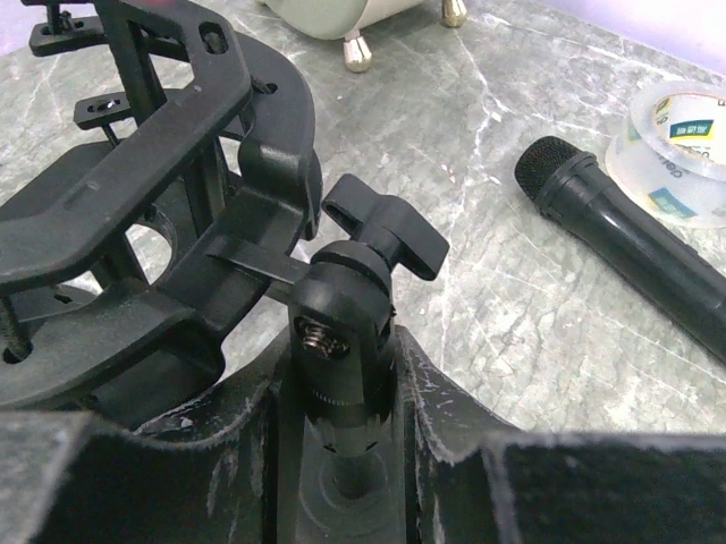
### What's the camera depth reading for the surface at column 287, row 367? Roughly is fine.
That's 10cm.

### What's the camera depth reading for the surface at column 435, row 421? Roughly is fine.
That's 8cm.

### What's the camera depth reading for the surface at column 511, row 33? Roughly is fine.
That's 48cm.

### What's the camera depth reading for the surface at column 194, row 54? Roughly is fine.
That's 10cm.

